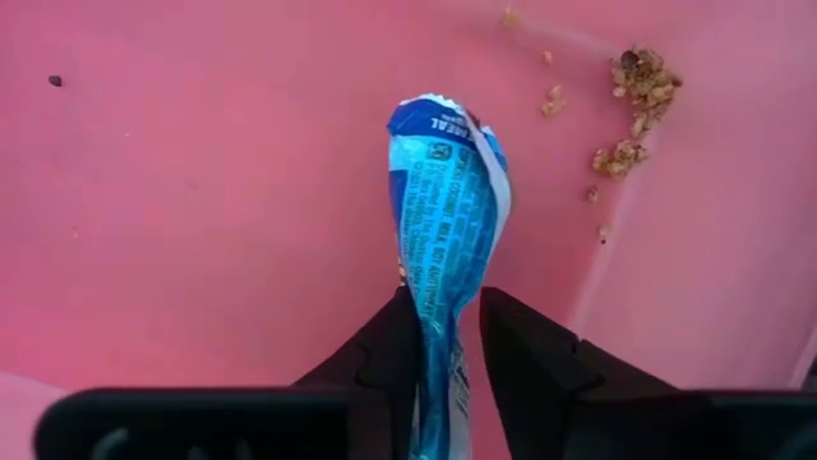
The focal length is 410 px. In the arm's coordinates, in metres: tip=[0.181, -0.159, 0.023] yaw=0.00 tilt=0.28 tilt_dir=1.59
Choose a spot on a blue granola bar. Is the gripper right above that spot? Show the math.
Blue granola bar: at (444, 219)
Spot straight below the gripper: (450, 302)
Offset right in the image ~ -0.003 m
Offset up in the image ~ 0.023 m
Image right, in the arm's axes = (cos(yaw), sin(yaw)) = (cos(0.00), sin(0.00)) = (1.000, 0.000)
Image up, in the arm's axes = (-sin(yaw), cos(yaw)) = (0.000, 1.000)
Move = offset right * image right + offset up * image up = -0.003 * (1.000, 0.000) + 0.023 * (0.000, 1.000) = (-0.003, 0.023) m
New position = tip + move = (0.181, -0.159) + (-0.003, 0.023) = (0.178, -0.136) m
Distance to move = sqrt((-0.003)**2 + 0.023**2) = 0.023 m
Lined up (within 0.02 m)? 0.023 >= 0.02, so no
